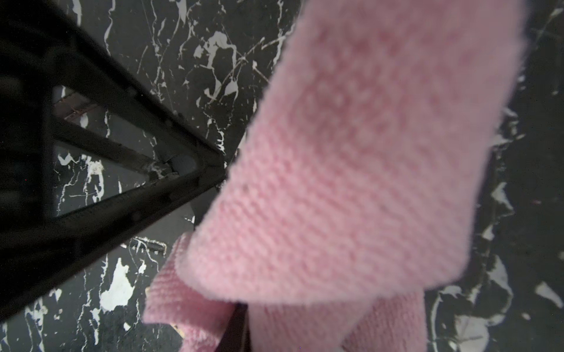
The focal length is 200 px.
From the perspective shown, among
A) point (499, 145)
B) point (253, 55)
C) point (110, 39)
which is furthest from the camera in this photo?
point (110, 39)

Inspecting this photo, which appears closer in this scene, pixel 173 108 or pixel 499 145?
pixel 499 145

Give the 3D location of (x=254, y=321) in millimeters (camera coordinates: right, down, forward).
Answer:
(-7, 43, 63)

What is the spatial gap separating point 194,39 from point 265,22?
49 millimetres

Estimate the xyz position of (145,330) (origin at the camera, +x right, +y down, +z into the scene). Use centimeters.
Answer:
(-9.3, 10.2, 14.1)

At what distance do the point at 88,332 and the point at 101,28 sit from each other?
221 mm

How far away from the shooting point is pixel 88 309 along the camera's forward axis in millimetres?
154

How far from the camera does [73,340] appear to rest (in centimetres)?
15.9

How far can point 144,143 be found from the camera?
0.14 m

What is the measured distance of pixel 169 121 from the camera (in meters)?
0.07

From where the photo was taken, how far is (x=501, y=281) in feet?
0.30

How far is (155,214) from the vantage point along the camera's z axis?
0.06 metres

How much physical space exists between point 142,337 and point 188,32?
20.2 centimetres

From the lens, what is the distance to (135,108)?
0.07 meters

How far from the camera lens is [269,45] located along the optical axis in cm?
11.8

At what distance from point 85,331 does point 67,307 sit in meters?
0.03

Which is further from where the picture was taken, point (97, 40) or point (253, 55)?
point (97, 40)

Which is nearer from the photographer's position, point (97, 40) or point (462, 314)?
point (462, 314)

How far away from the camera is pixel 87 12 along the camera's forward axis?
0.15 metres

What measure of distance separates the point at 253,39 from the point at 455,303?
0.559 ft

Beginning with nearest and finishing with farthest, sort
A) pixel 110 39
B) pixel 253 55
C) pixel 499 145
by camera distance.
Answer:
1. pixel 499 145
2. pixel 253 55
3. pixel 110 39

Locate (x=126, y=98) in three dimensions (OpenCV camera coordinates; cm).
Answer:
(-4.6, -2.3, 6.2)
